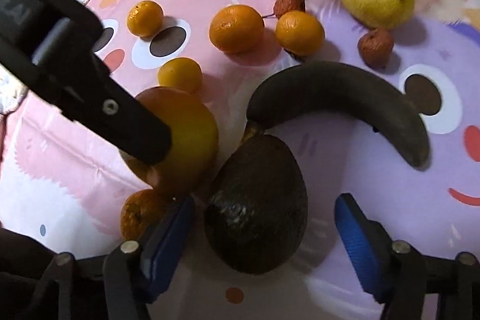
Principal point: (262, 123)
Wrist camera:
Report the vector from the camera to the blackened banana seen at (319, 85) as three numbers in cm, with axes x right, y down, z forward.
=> (3.6, -3.1, 16.2)
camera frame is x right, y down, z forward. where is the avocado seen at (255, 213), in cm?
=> (-0.4, 3.8, 11.0)
